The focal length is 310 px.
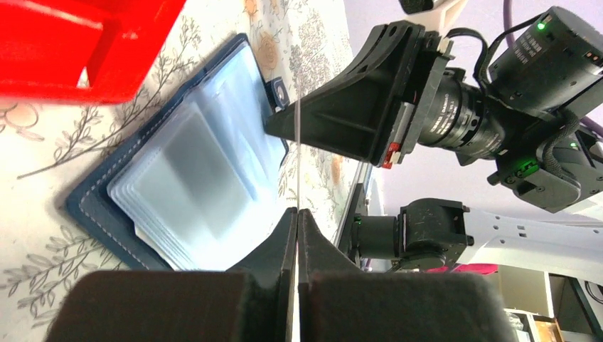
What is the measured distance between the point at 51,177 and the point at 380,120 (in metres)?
0.186

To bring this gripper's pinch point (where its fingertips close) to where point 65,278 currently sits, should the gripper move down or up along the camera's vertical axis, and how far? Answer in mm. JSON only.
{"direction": "down", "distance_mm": 18}

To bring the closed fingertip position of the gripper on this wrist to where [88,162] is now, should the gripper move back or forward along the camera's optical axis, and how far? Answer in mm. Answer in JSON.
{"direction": "back", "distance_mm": 35}

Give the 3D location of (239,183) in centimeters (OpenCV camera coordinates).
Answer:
(-3.9, 0.6, 18.8)

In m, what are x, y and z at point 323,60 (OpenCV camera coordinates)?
(0.026, -0.146, 0.392)

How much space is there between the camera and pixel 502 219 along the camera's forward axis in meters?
0.386

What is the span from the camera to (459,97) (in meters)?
0.228

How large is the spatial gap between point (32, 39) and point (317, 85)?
0.321m

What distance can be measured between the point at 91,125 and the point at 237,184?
0.086 m

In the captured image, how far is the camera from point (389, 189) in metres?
0.770

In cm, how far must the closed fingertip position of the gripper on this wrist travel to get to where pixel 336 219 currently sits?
26.7

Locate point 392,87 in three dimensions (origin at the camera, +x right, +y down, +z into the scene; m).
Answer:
(0.061, -0.059, 0.210)

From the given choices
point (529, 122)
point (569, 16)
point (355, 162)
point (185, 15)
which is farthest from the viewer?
point (355, 162)

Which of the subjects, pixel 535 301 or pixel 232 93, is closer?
pixel 232 93

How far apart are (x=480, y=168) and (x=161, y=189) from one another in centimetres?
70.6

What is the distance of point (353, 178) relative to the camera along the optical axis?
50.7 cm

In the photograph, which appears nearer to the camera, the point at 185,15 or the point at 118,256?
the point at 118,256

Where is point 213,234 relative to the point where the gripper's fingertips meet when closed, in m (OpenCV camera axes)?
(-0.046, 0.014, 0.015)

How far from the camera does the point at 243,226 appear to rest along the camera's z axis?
7.63 inches

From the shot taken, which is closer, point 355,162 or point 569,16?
point 569,16

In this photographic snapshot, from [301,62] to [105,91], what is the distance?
0.849ft

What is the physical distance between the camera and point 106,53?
80 mm

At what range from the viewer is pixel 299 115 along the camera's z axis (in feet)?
0.720

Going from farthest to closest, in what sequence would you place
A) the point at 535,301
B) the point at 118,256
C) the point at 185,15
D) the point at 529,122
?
the point at 535,301, the point at 529,122, the point at 185,15, the point at 118,256

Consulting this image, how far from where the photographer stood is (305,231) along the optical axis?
0.107 meters

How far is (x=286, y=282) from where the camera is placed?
2.56 inches

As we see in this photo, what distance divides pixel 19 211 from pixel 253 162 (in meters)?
0.129
